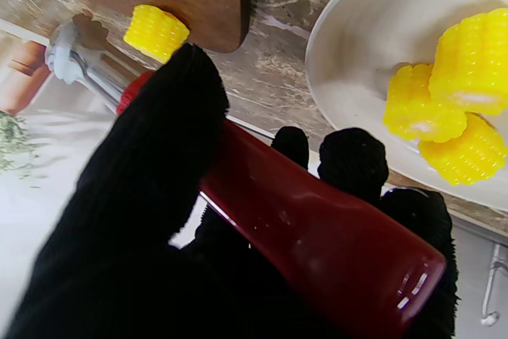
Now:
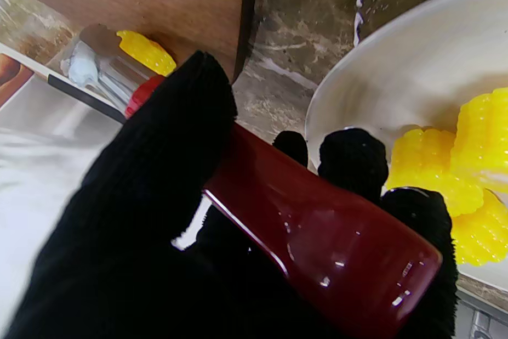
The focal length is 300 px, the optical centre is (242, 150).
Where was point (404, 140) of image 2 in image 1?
[396, 77]
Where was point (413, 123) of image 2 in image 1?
[404, 61]
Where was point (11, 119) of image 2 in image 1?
[49, 101]
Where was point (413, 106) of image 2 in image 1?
[402, 45]
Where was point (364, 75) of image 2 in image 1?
[351, 23]
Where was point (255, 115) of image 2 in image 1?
[266, 72]
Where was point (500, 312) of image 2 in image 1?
out of view
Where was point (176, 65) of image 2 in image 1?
[189, 31]
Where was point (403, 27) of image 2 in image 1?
out of view
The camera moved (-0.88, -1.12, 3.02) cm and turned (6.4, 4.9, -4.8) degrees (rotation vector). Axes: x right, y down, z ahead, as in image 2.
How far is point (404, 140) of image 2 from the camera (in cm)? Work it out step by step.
Same point in image 1: (396, 77)
Lens distortion: small
With the camera's turn undone = (396, 77) rotated by (-6.4, -4.9, 4.8) degrees = (366, 125)
Parallax in x = 366 − 404 = -38 px
Pixels from centre = 366 − 242 = 124 px
Depth = (focal length × move right − pixels from centre × move ahead) / parallax = (300 × (-0.88) − 124 × 3.02) / (-38) = (-264 − 374.48) / (-38) = -638.48 / (-38) = 16.8 cm
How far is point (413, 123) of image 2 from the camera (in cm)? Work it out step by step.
Same point in image 1: (404, 61)
Lens distortion: small
With the camera's turn undone = (404, 61) rotated by (-6.4, -4.9, 4.8) degrees = (374, 111)
Parallax in x = 374 − 413 = -39 px
Pixels from centre = 374 − 242 = 132 px
Depth = (focal length × move right − pixels from centre × move ahead) / parallax = (300 × (-0.88) − 132 × 3.02) / (-39) = (-264 − 398.64) / (-39) = -662.64 / (-39) = 17.0 cm
